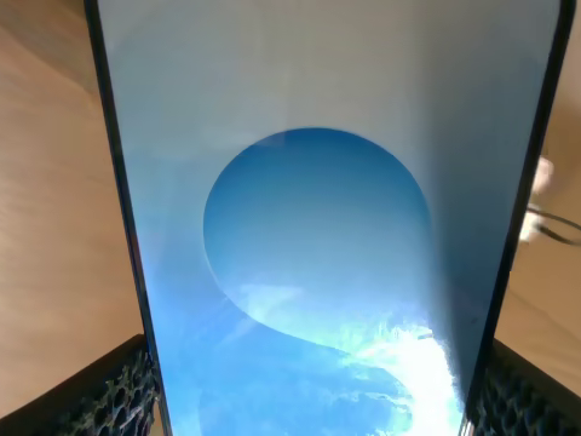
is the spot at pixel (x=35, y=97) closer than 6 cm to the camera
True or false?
False
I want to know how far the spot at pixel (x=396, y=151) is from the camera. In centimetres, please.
Approximately 6.8 cm
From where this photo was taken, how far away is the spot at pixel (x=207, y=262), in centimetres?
Approximately 8.0 cm
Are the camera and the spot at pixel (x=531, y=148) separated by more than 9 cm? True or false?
False
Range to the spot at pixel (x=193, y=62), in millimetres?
Approximately 66 mm
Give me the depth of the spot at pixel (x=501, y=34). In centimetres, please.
Approximately 6.0 cm
